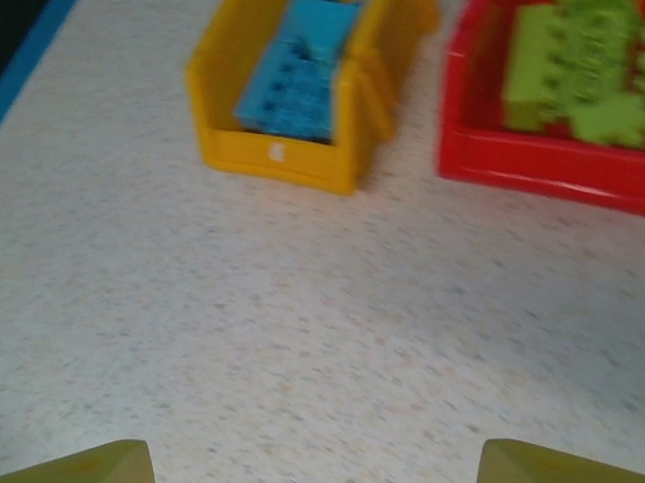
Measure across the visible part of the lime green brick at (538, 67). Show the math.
Actual span ~ 2.9 cm
Edges: (508, 63), (562, 71)
Span in pixels = sqrt((562 - 508)**2 + (71 - 63)**2) = 55 px
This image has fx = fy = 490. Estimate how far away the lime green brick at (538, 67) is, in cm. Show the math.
Depth = focal length * actual span / span in pixels = 490 * 2.9 / 55 = 25.8 cm
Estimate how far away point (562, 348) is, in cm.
24.4
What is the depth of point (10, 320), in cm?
41.5
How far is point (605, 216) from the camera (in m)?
0.257
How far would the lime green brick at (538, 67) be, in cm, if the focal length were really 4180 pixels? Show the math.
Depth = focal length * actual span / span in pixels = 4180 * 2.9 / 55 = 220.4 cm
